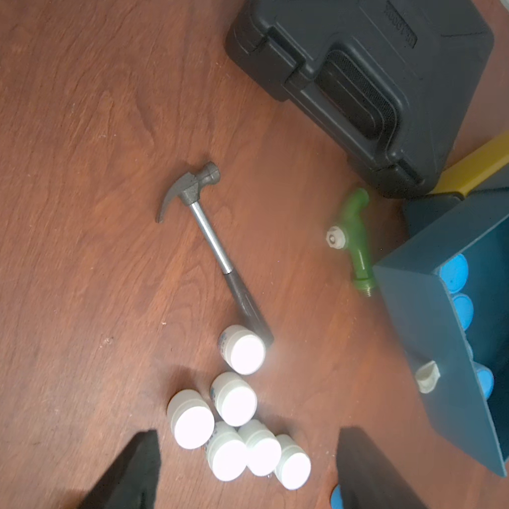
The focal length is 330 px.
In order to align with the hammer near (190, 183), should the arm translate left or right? left
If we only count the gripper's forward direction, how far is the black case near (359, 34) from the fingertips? 26.3 cm
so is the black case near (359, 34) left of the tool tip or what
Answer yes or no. no
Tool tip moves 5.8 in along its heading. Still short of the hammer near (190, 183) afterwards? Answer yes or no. yes
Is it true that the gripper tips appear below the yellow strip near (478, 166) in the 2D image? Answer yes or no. yes
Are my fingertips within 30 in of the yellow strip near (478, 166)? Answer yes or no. yes
